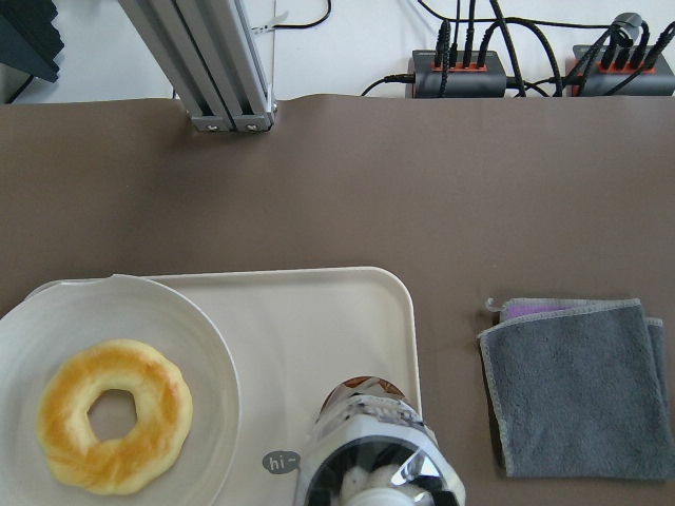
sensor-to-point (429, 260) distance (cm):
39.0
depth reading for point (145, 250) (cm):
39.5
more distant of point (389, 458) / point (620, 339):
point (620, 339)
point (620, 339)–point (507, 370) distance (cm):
8.8
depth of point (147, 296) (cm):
36.5
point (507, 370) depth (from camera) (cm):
36.2
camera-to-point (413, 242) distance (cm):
39.4
